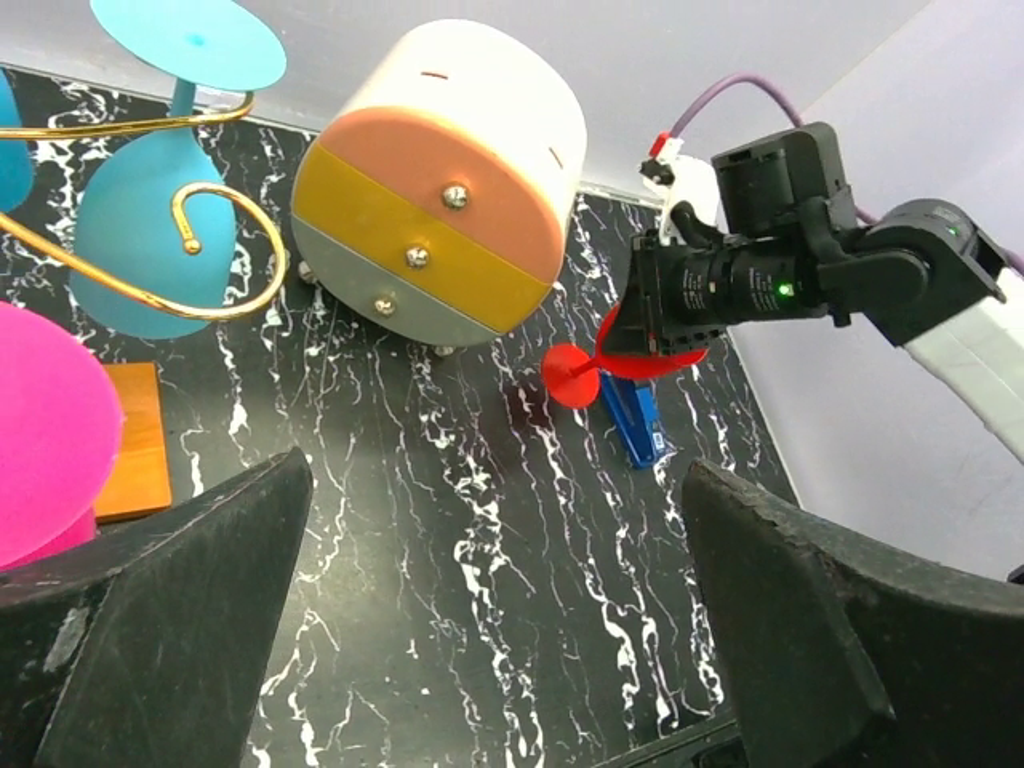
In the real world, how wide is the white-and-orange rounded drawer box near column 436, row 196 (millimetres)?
Something like 203 mm.
